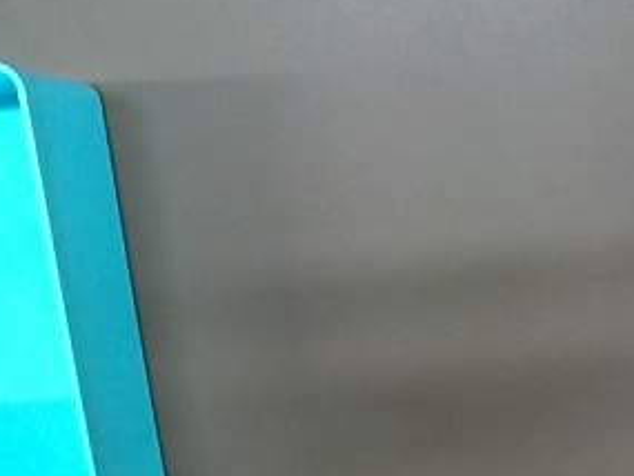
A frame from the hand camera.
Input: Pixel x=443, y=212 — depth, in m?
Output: It's 0.514m away.
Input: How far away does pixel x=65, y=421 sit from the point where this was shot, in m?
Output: Close to 0.584m.
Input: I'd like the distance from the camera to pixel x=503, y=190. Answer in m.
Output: 0.504m or so.
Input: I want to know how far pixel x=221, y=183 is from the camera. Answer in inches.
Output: 21.1in from the camera.
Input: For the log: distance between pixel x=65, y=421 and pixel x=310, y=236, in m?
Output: Somewhere around 0.201m.
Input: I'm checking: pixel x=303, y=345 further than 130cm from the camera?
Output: no
